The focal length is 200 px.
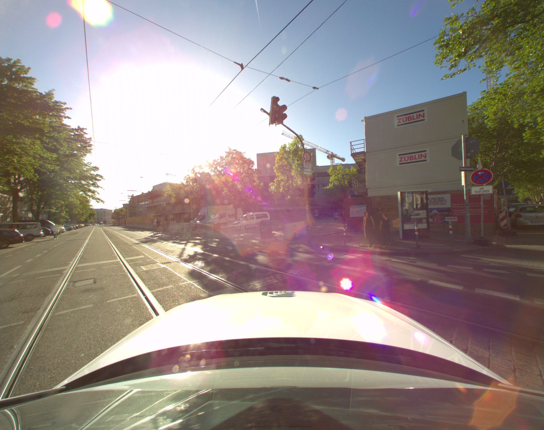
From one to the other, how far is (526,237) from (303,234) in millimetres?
10715

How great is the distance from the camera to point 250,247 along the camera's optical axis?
1087 cm

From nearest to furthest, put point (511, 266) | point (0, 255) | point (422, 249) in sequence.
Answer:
1. point (511, 266)
2. point (422, 249)
3. point (0, 255)

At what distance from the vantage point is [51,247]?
15855 mm

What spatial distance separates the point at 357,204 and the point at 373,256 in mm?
8889

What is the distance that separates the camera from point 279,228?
21.2m

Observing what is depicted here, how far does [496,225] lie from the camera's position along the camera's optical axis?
39.9ft

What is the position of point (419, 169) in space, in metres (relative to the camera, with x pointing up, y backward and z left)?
(3.08, -14.37, -10.11)

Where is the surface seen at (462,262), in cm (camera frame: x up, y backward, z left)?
(-137, -576, -529)

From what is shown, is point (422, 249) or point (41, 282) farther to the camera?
point (422, 249)

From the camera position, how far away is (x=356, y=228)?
15.4 metres

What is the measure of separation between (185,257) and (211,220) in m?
19.2

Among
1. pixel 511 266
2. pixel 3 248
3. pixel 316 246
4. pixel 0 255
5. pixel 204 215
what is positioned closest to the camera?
pixel 511 266

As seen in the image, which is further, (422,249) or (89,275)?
(422,249)

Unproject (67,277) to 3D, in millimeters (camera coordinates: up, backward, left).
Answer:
(-1930, -6247, 6387)

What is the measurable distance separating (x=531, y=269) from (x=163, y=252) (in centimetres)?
1320

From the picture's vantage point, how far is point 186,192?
3402cm

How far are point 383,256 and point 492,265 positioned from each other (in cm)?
261

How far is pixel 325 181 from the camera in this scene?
204ft

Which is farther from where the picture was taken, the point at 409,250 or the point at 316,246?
the point at 316,246

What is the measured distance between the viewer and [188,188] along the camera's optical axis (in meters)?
38.4

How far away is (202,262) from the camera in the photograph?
285 inches

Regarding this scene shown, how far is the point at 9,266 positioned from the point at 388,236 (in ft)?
58.3
